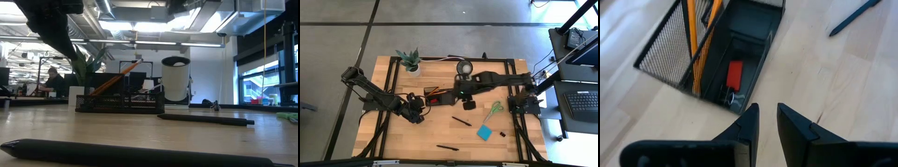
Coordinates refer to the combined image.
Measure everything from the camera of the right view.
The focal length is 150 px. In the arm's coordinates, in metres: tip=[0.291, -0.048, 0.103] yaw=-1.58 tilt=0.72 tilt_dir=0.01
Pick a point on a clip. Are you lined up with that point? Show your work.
Clip: at (732, 98)
Going straight down, the gripper lands at: (758, 126)
Error right in the picture ≈ -0.039 m
Error up in the picture ≈ 0.040 m
Picture right, in the arm's axes = (cos(yaw), sin(yaw)) = (cos(-1.58), sin(-1.58)) = (-0.009, -1.000)
Picture up, in the arm's axes = (-sin(yaw), cos(yaw)) = (1.000, -0.009)
Move = error right × picture right + error up × picture up = -0.039 × (-0.009, -1.000) + 0.040 × (1.000, -0.009) = (0.040, 0.039) m
New position = tip + move = (0.291, -0.048) + (0.040, 0.039) = (0.331, -0.009) m
Distance to move = √(0.040² + 0.039²) = 0.056 m
Lined up (within 0.02 m)? 0.056 ≥ 0.02, so no
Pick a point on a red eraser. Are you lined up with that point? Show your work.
Red eraser: at (735, 73)
Going straight down, the gripper lands at: (758, 126)
Error right in the picture ≈ -0.036 m
Error up in the picture ≈ 0.078 m
Picture right, in the arm's axes = (cos(yaw), sin(yaw)) = (cos(-1.58), sin(-1.58)) = (-0.009, -1.000)
Picture up, in the arm's axes = (-sin(yaw), cos(yaw)) = (1.000, -0.009)
Move = error right × picture right + error up × picture up = -0.036 × (-0.009, -1.000) + 0.078 × (1.000, -0.009) = (0.078, 0.035) m
New position = tip + move = (0.291, -0.048) + (0.078, 0.035) = (0.369, -0.013) m
Distance to move = √(0.078² + 0.035²) = 0.085 m
Lined up (within 0.02 m)? 0.085 ≥ 0.02, so no
